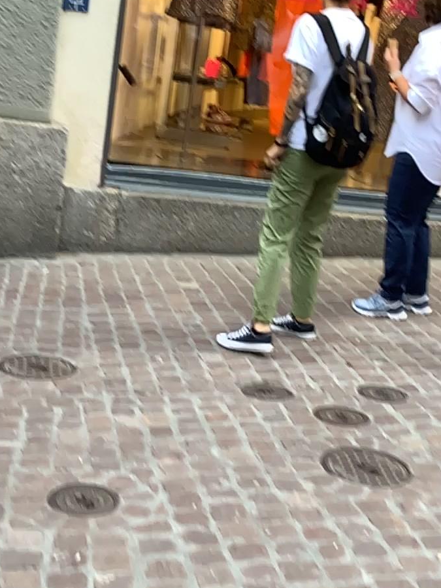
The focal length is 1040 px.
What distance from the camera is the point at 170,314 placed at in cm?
483

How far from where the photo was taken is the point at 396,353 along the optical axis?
4.57 m

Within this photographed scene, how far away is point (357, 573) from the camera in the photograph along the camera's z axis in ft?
8.70

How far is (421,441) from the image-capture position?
3611 mm

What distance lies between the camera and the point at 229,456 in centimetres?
335

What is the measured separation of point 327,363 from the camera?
14.3 ft

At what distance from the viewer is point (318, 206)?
14.6 feet

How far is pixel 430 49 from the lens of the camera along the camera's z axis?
4.74 meters

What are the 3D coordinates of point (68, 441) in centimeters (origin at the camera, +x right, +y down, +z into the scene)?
(-49, 47, 336)

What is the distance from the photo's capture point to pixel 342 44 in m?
4.15
